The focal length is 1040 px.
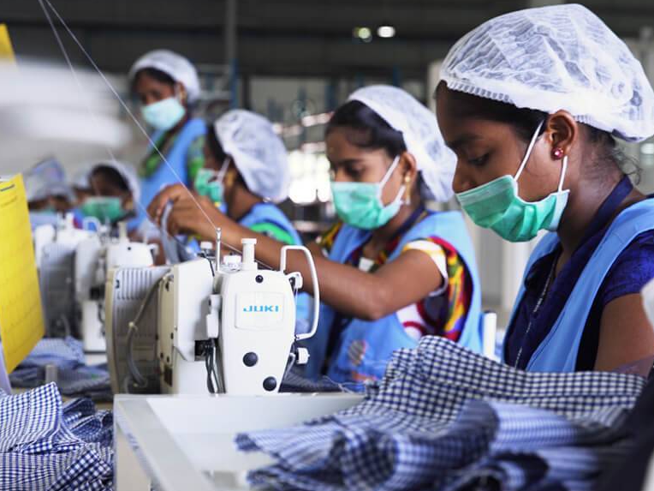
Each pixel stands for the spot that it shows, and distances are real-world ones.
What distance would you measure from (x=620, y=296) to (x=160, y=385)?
1.09 m

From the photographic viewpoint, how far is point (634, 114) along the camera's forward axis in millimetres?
1751

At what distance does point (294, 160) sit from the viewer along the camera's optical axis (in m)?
11.9

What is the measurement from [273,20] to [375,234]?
37.8 ft

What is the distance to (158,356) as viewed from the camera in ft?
7.24

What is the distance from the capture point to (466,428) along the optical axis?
787 mm

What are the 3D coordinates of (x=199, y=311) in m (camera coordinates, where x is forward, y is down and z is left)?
(1.87, 0.12, 0.23)

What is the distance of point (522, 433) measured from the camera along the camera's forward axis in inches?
28.4

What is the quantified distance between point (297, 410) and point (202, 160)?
3.63 metres

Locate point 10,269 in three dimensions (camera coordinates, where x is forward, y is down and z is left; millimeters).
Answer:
(2258, 52, 692)

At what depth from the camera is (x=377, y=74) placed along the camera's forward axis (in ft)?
43.1

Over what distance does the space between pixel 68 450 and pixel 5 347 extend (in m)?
0.64

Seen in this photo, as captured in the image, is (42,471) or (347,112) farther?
(347,112)

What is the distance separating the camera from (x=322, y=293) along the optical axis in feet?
7.76

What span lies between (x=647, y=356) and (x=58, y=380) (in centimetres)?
154

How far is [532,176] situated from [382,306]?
0.78 meters

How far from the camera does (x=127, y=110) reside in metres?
0.80

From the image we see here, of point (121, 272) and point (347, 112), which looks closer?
point (121, 272)

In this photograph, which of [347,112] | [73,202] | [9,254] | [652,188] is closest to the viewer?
[9,254]

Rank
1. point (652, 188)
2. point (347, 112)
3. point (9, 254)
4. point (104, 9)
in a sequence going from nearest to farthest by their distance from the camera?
point (9, 254), point (347, 112), point (652, 188), point (104, 9)

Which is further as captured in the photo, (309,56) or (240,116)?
(309,56)

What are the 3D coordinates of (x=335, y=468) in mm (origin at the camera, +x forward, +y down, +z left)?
(808, 173, -7)

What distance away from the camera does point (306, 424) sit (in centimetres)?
95
